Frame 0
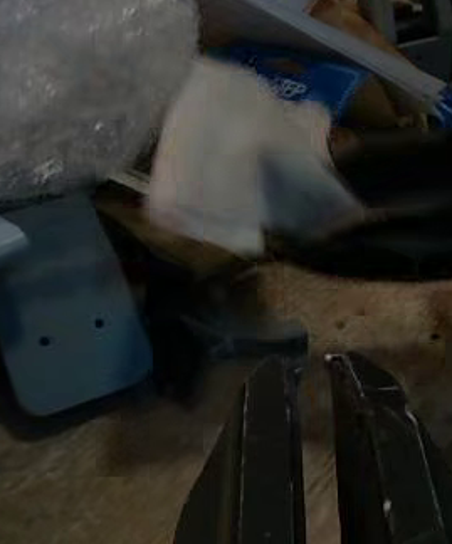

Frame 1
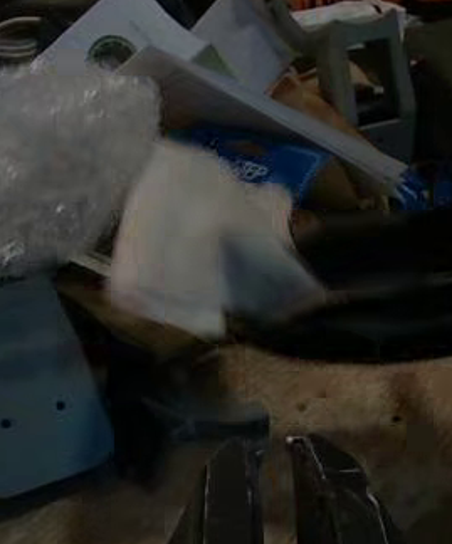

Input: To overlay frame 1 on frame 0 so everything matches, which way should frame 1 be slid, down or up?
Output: up
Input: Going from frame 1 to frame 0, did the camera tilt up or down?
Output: down
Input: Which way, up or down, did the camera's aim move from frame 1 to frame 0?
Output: down
